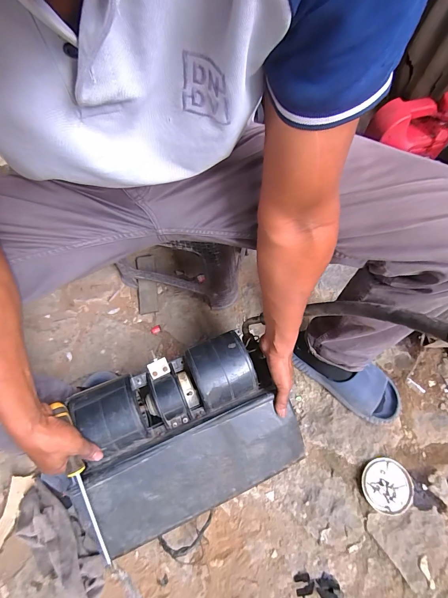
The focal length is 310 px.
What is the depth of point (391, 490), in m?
0.656
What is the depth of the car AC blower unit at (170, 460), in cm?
58.4
